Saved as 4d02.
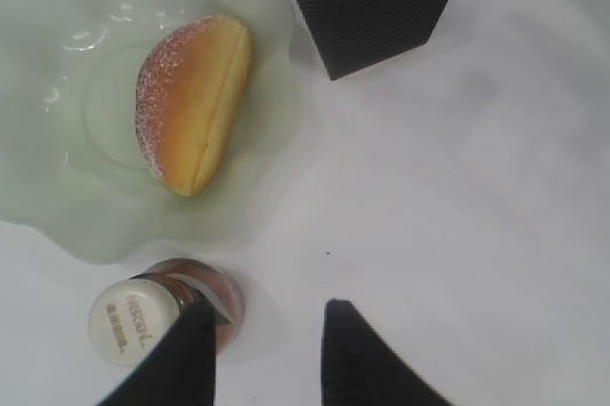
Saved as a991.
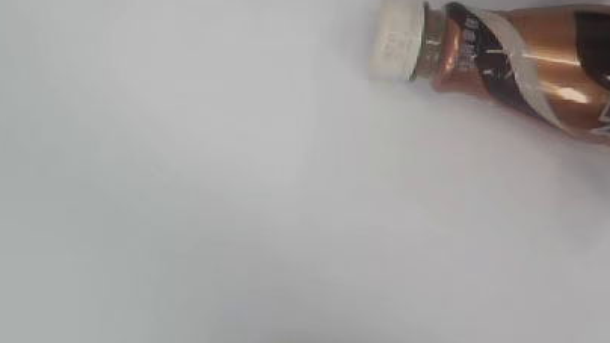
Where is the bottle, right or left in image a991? right
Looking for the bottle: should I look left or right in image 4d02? left
